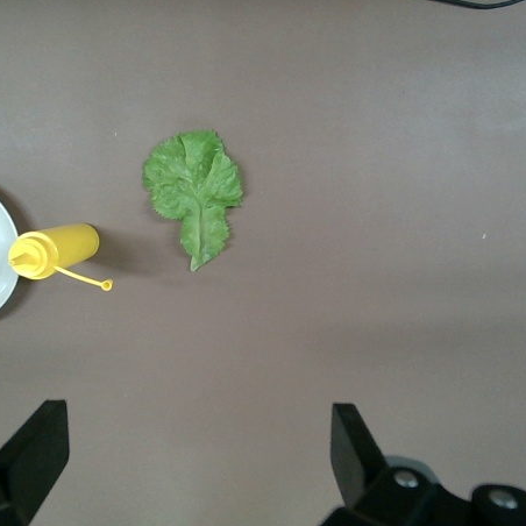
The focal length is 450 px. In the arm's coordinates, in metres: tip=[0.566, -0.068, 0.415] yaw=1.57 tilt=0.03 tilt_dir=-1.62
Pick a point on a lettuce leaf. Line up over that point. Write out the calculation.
Lettuce leaf: at (193, 189)
Going straight down, the gripper lands at: (230, 258)
Offset right in the image ~ -0.044 m
Offset up in the image ~ 0.089 m
Image right, in the arm's axes = (cos(yaw), sin(yaw)) = (cos(1.57), sin(1.57)) = (0.001, 1.000)
Image up, in the arm's axes = (-sin(yaw), cos(yaw)) = (-1.000, 0.001)
Move = offset right * image right + offset up * image up = -0.044 * (0.001, 1.000) + 0.089 * (-1.000, 0.001) = (-0.089, -0.044) m
Target = tip + move = (0.566, -0.068) + (-0.089, -0.044) = (0.477, -0.112) m
Length of the move = sqrt((-0.089)**2 + (-0.044)**2) = 0.099 m
Already lined up (within 0.02 m)? 0.099 >= 0.02, so no
